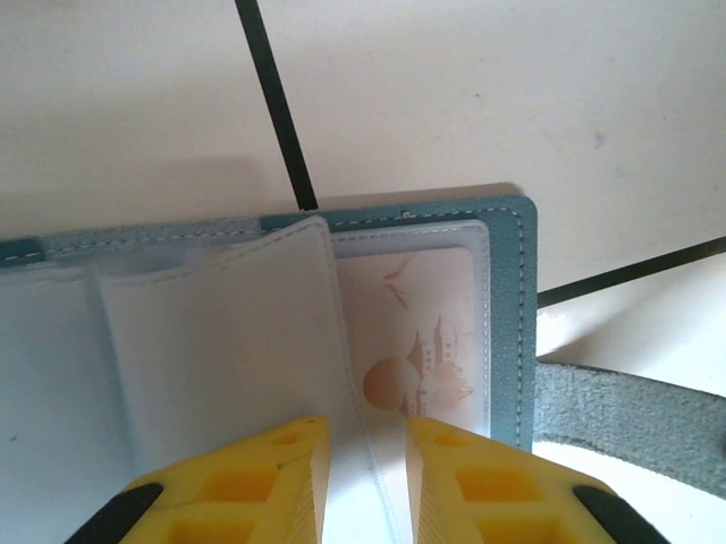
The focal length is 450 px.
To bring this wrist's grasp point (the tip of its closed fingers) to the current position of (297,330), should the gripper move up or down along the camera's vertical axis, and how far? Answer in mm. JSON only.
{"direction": "up", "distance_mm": 22}

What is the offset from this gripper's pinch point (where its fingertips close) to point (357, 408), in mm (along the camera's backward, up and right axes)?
(-8, 4, -2)

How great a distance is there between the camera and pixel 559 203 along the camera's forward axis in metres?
0.099

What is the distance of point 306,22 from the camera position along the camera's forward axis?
8.4 centimetres

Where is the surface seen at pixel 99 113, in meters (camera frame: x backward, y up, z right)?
(-0.085, 0.031, -0.050)

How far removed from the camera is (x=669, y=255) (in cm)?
10.5

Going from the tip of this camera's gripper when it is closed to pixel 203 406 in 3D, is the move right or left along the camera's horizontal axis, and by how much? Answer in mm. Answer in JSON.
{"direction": "left", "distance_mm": 35}

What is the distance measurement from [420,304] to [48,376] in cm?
7.9

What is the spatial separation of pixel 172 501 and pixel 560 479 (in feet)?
0.178

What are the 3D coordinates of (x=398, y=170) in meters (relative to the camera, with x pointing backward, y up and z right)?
(-0.093, 0.022, 0.008)

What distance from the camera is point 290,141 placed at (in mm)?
90

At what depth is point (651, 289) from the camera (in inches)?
4.22

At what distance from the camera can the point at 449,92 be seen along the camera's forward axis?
0.090 meters

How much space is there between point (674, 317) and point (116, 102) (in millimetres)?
134

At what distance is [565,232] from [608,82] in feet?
0.106

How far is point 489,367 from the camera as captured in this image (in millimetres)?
103

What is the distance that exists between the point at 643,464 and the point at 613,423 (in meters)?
0.013

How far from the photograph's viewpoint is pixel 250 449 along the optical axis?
0.244 ft

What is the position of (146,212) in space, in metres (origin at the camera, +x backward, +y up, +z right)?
(-0.090, 0.013, -0.043)

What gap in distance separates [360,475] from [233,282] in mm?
55

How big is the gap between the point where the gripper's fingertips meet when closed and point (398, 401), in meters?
0.013

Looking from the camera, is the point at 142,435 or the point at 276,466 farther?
the point at 142,435

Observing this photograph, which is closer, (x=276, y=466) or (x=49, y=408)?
(x=276, y=466)

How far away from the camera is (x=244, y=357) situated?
9.4 centimetres
